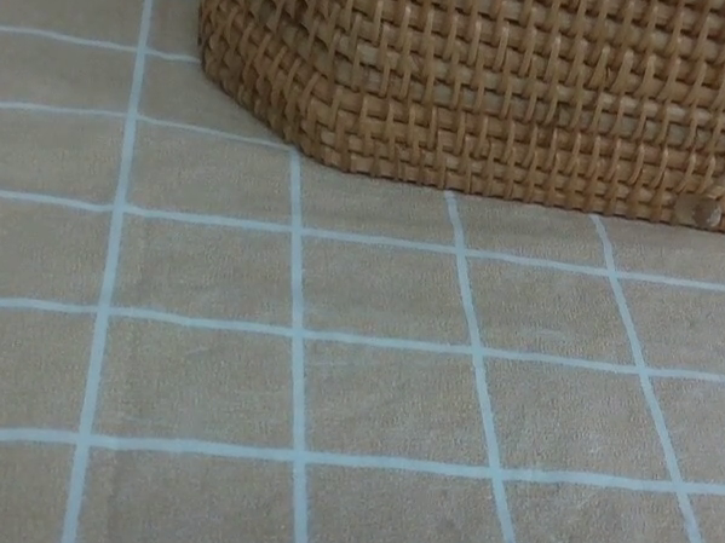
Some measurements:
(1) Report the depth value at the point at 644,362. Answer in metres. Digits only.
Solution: 0.320
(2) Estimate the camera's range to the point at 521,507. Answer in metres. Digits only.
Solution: 0.265
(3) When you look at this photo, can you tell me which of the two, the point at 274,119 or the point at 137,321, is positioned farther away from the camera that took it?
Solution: point at 274,119
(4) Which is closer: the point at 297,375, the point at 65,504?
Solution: point at 65,504
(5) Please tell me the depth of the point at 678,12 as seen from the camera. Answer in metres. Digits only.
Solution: 0.306
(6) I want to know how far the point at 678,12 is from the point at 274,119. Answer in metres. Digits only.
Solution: 0.125
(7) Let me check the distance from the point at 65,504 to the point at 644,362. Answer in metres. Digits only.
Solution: 0.172
